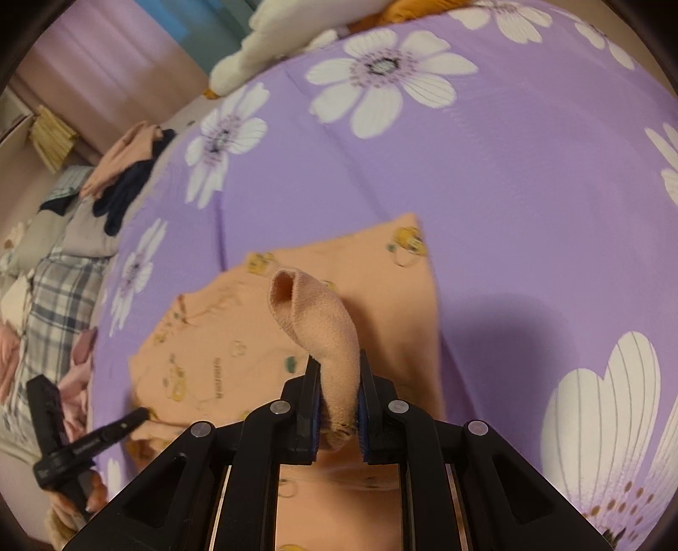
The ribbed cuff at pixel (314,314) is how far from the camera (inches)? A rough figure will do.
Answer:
4 in
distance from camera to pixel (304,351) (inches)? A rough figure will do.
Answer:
6 in
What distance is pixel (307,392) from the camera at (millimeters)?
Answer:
85 mm
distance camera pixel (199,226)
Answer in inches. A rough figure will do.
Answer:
13 in
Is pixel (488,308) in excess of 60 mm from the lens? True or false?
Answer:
true
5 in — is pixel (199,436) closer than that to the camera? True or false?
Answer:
true
